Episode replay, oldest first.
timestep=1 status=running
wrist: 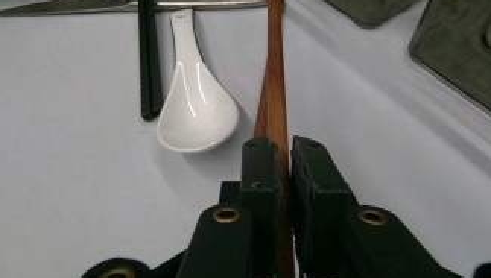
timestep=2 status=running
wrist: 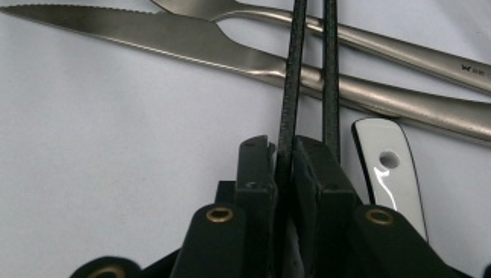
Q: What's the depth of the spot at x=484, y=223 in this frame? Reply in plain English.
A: Roughly 4.1 in from the viewpoint.
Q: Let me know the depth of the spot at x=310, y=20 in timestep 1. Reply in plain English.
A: 8.7 in.
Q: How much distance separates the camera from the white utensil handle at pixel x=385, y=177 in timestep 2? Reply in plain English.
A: Roughly 3.9 in from the viewpoint.
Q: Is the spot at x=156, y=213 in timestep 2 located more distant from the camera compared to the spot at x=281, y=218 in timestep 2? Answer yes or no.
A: yes
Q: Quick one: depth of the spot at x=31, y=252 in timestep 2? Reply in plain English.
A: 4.1 in from the camera.
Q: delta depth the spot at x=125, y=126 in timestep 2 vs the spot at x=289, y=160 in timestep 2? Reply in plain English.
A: It's 1.1 in deeper.
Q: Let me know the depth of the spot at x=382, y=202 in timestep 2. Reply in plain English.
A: I'd say 3.8 in.
